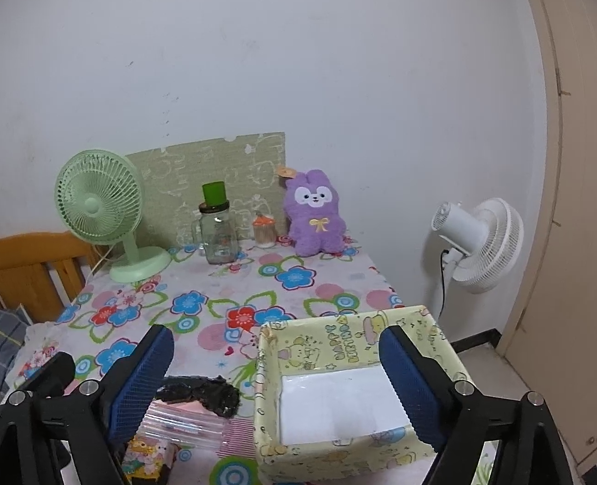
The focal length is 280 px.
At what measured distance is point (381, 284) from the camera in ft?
1.76

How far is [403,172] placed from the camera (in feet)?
2.54

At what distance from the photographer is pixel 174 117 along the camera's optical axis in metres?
0.62

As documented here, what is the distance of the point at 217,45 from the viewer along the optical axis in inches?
22.37

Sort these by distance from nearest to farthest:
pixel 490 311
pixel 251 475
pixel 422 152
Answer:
pixel 251 475, pixel 422 152, pixel 490 311

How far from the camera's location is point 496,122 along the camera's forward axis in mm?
739

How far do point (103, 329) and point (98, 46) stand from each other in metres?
0.74

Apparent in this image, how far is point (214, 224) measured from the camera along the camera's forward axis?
0.61 meters

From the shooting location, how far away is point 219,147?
0.68 meters

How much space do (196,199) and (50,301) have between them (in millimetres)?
697

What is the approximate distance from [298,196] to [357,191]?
196 mm

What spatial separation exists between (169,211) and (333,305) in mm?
514

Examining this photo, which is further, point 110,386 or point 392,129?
point 392,129

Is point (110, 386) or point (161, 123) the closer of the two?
point (110, 386)

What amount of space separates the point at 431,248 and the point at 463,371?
0.75 meters

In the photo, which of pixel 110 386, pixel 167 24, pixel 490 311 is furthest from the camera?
pixel 490 311

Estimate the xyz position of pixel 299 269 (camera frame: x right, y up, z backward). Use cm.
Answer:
(0.2, -5.8, -60.4)

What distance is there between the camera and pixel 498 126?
2.448 ft

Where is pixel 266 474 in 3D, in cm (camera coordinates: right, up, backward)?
(-2.3, -20.0, -18.3)

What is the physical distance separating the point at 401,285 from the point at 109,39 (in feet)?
3.91

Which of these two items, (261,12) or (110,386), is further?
(261,12)

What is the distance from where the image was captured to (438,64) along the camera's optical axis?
25.75 inches

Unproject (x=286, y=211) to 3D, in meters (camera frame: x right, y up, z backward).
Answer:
(-0.030, 0.076, -0.697)
